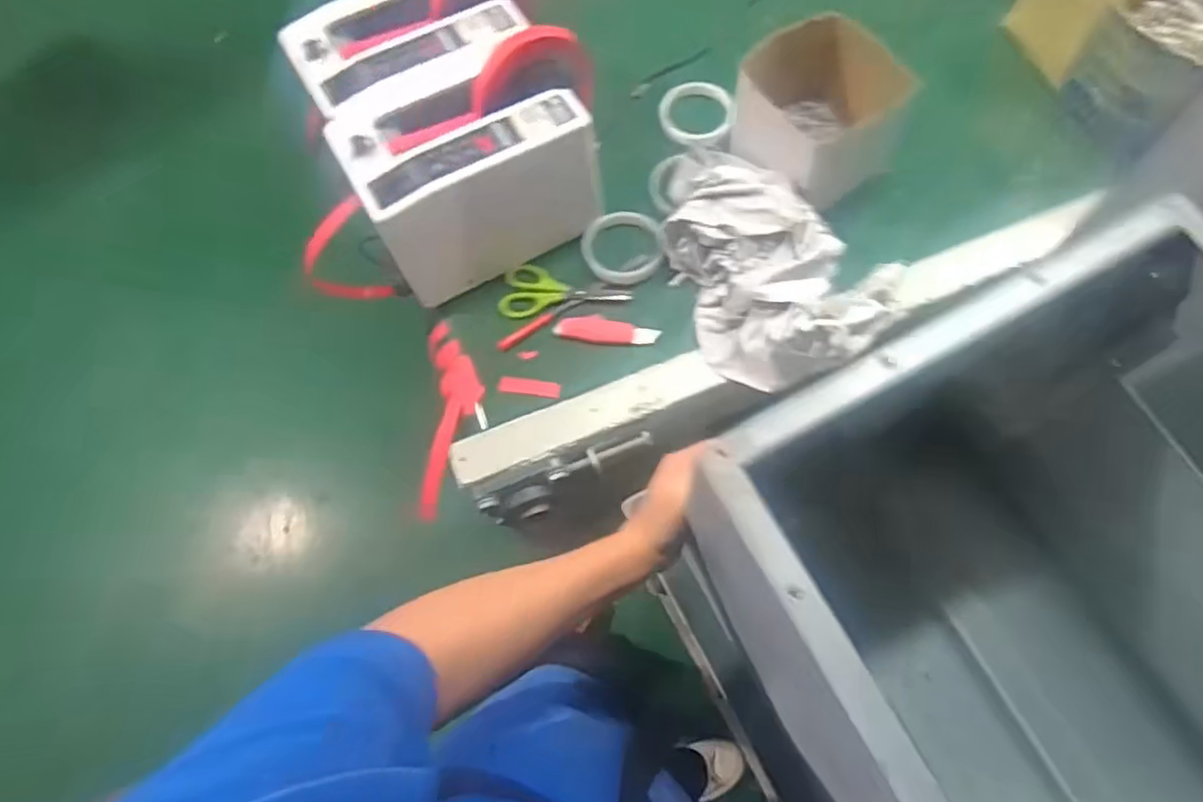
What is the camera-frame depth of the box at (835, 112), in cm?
67.7
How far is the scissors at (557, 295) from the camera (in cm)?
66.8
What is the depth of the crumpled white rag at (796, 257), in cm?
63.1
